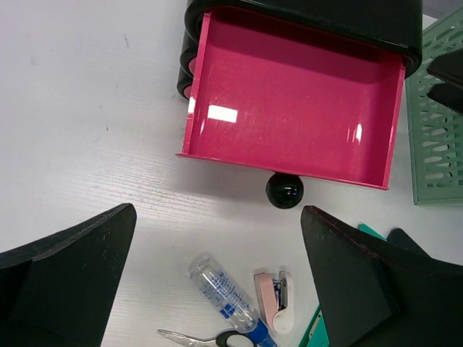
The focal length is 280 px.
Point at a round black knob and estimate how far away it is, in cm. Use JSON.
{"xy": [285, 188], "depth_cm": 21.7}
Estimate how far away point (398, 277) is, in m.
0.066
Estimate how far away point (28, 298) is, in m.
0.071
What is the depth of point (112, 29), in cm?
34.9
